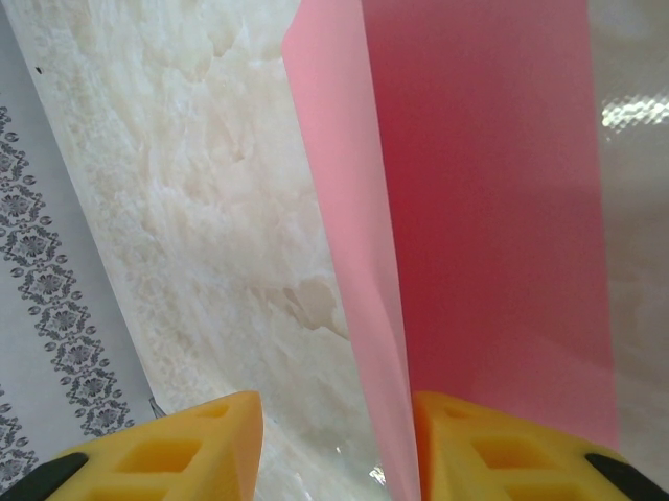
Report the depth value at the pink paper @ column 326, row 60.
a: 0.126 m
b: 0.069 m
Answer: a
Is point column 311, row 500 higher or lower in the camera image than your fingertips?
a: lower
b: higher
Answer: a
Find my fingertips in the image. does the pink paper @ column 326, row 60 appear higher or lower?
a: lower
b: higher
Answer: b
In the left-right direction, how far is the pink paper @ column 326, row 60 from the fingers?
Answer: Left 0.003 m.
